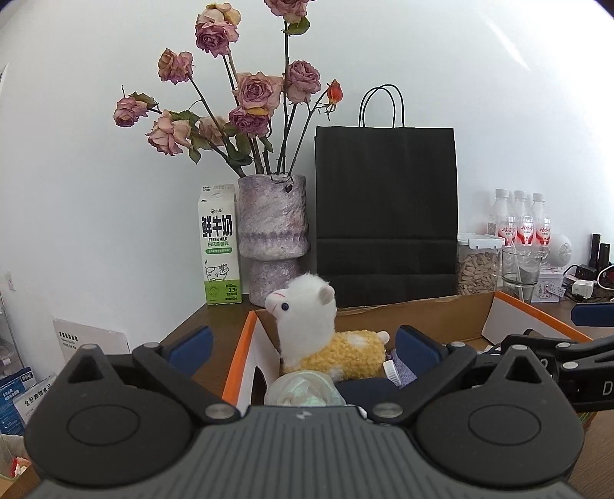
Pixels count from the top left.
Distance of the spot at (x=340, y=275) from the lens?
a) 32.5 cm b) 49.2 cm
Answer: b
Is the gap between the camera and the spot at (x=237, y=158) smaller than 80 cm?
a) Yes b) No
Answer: a
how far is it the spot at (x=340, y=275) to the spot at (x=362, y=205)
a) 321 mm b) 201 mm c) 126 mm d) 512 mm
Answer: c
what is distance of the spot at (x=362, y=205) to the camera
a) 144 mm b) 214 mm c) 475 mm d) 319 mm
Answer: c
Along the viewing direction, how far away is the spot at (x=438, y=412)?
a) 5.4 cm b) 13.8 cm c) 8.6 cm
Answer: a
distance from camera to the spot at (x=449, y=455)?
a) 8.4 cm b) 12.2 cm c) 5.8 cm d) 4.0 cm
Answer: d
